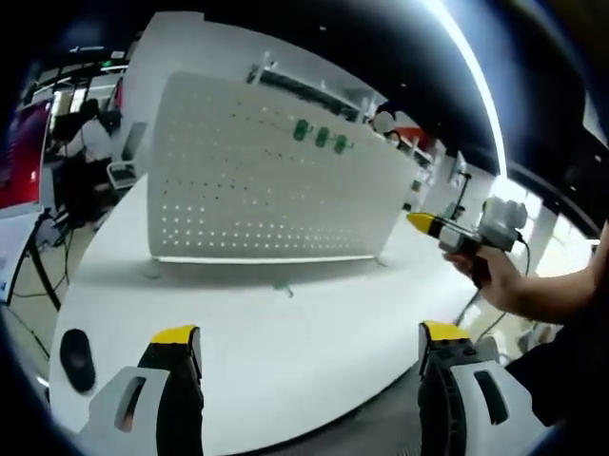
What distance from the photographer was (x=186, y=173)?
0.300 meters

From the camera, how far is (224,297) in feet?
1.122

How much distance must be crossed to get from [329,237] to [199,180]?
0.360 meters

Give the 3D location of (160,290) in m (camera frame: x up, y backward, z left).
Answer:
(-0.107, -0.290, 0.272)

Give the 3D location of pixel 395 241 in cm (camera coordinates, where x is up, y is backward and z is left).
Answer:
(-4.8, -96.5, -44.7)

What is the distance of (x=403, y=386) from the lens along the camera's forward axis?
26.0 centimetres

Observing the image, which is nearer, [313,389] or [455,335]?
[455,335]

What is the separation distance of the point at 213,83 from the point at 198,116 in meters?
0.063

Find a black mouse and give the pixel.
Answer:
(76,356)

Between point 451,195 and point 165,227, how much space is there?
5.587m

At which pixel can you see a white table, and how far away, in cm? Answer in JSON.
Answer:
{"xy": [314, 370], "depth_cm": 26.3}

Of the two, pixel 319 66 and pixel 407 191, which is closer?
pixel 407 191

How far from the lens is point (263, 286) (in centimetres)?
40.9

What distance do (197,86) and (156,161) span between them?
5.65 inches

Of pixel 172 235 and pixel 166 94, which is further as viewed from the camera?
pixel 172 235

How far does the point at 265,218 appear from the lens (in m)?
0.427

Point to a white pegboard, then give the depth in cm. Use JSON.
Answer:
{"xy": [239, 204], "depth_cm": 38.2}

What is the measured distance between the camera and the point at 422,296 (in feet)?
1.817

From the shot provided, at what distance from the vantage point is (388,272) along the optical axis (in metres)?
0.644

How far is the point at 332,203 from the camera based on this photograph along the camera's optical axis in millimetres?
492
